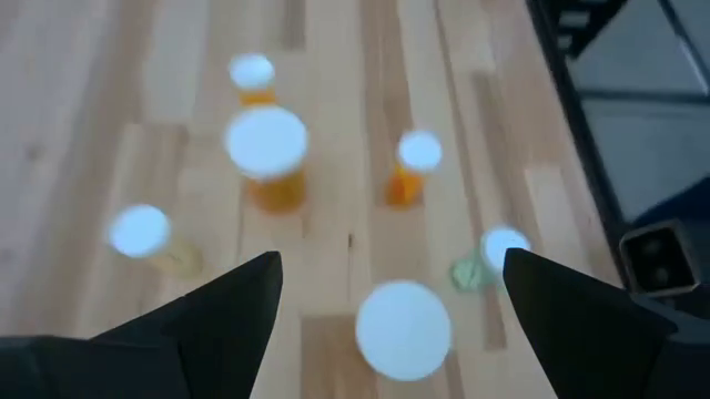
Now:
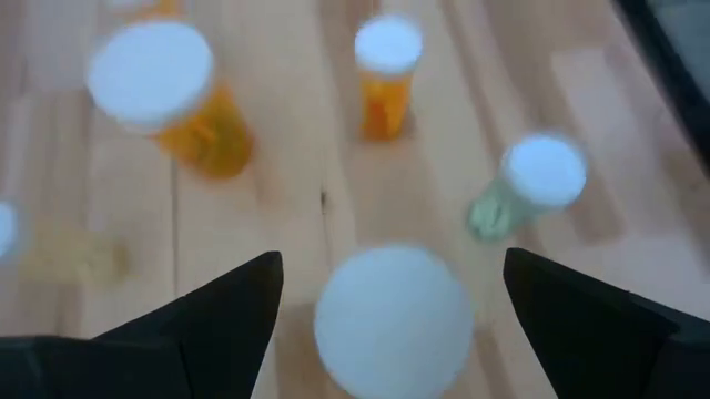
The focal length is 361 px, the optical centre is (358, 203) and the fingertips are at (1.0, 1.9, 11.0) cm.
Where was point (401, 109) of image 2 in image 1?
[416, 190]
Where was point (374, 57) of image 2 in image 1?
[408, 159]
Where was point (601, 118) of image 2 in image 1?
[553, 219]
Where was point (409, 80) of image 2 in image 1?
[428, 177]
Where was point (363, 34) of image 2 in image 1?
[405, 142]
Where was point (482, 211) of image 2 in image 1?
[461, 270]
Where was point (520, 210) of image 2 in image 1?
[487, 275]
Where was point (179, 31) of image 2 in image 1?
[285, 118]
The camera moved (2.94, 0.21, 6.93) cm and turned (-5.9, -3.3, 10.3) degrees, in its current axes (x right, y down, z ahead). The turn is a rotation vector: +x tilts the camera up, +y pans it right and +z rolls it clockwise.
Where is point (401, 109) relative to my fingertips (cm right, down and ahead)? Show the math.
In image 1: (416, 190)
Lens distortion: small
Corrected for the turn = (416, 190) rotated by (5.9, 3.3, -10.3) degrees = (431, 140)
Disparity in y = 140 - 109 = 31 px
Pixels from centre = 140 - 203 = -63 px
Depth = (focal length * move down - pixels from centre * move ahead) / disparity = (361 * 0.21 - (-63) * 6.93) / 31 = (75.81 - (-436.59)) / 31 = 512.4 / 31 = 16.5 cm
Right of the camera = (x - centre x) * depth / focal length = (401 - 358) * 16.5 / 361 = 2.0 cm
Down from the camera = (y - centre y) * depth / focal length = (109 - 203) * 16.5 / 361 = -4.3 cm
Offset = (right, down, depth) - fingertips = (2.0, -4.3, 16.5) - (1.0, 1.9, 11.0) = (1.0, -6.2, 5.5) cm
Would closing now pinch that exact spot? no
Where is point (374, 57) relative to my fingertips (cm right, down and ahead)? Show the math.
In image 1: (408, 159)
Lens distortion: small
Corrected for the turn = (408, 159) rotated by (5.9, 3.3, -10.3) degrees = (418, 110)
Disparity in y = 110 - 57 = 53 px
Pixels from centre = 110 - 203 = -93 px
Depth = (focal length * move down - pixels from centre * move ahead) / disparity = (361 * 0.21 - (-93) * 6.93) / 53 = (75.81 - (-644.49)) / 53 = 720.3 / 53 = 13.6 cm
Right of the camera = (x - centre x) * depth / focal length = (374 - 358) * 13.6 / 361 = 0.6 cm
Down from the camera = (y - centre y) * depth / focal length = (57 - 203) * 13.6 / 361 = -5.5 cm
Offset = (right, down, depth) - fingertips = (0.6, -5.5, 13.6) - (1.0, 1.9, 11.0) = (-0.4, -7.4, 2.6) cm
Would closing now pinch that exact spot? no
